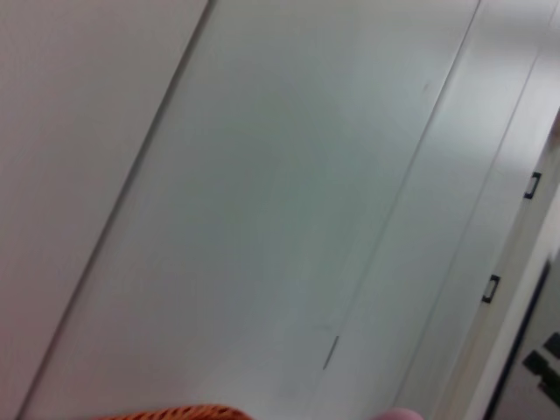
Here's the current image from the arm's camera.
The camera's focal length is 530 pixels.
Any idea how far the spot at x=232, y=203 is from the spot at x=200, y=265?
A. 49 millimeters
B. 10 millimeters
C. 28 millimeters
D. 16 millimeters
A. 49 millimeters
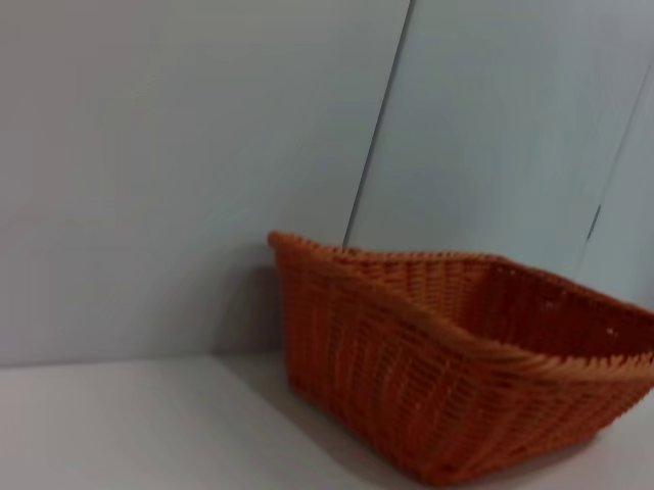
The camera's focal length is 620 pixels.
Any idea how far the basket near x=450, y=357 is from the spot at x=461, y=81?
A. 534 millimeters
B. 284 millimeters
B. 284 millimeters
